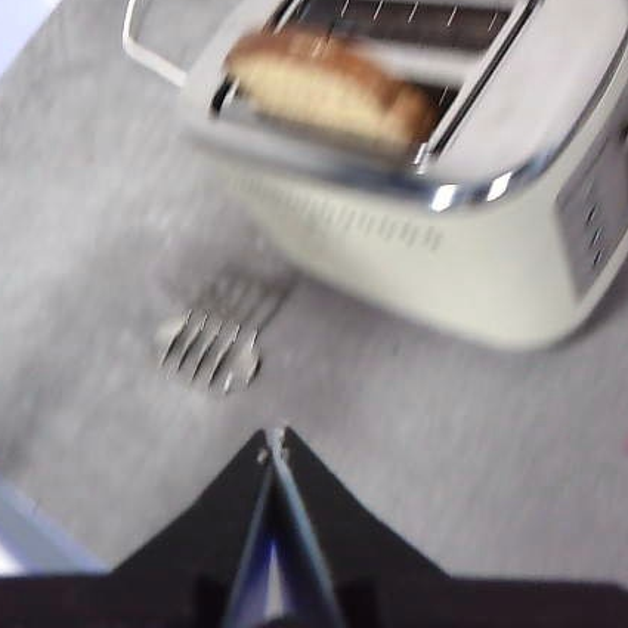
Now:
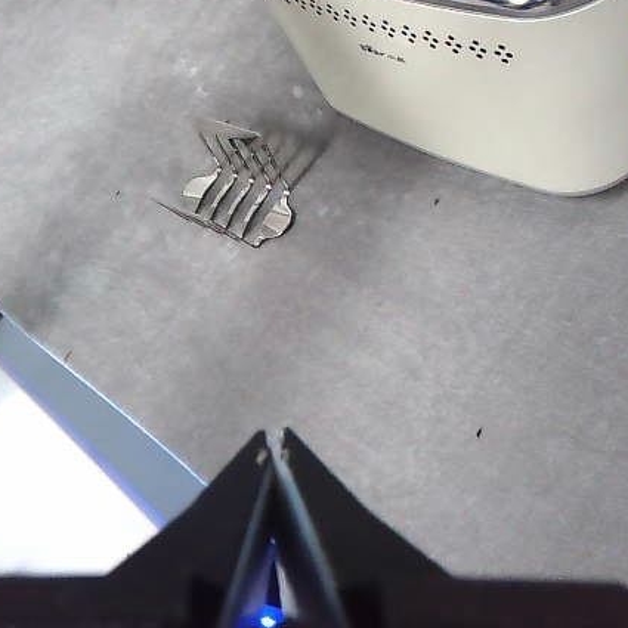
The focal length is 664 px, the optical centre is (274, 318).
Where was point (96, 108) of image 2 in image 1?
[73, 256]
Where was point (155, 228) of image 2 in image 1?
[127, 373]
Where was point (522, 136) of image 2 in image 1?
[466, 299]
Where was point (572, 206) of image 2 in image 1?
[524, 359]
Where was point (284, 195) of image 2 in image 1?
[250, 340]
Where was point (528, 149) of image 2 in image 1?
[474, 309]
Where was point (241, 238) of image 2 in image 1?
[209, 384]
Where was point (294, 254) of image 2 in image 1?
[261, 401]
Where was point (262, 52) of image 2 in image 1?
[229, 204]
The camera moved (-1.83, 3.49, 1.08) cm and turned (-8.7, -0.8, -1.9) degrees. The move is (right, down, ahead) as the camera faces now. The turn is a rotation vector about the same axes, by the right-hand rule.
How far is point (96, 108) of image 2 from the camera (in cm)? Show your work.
Same point in image 1: (73, 256)
Lens distortion: small
Without the rotation = (73, 256) rotated by (8.7, 0.8, 1.9) degrees = (82, 146)
Disparity in y = 146 - 108 = 38 px
Pixels from centre = 146 - 318 = -172 px
Depth = (focal length * move down - pixels from centre * move ahead) / disparity = (664 * 3.49 - (-172) * 1.08) / 38 = (2317.36 - (-185.76)) / 38 = 2503.12 / 38 = 65.9 cm
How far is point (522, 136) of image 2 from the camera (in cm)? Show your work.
Same point in image 1: (466, 299)
Lens distortion: small
Without the rotation = (466, 299) rotated by (8.7, 0.8, 1.9) degrees = (481, 203)
Disparity in y = 203 - 136 = 67 px
Pixels from centre = 203 - 318 = -115 px
Depth = (focal length * move down - pixels from centre * move ahead) / disparity = (664 * 3.49 - (-115) * 1.08) / 67 = (2317.36 - (-124.2)) / 67 = 2441.56 / 67 = 36.4 cm
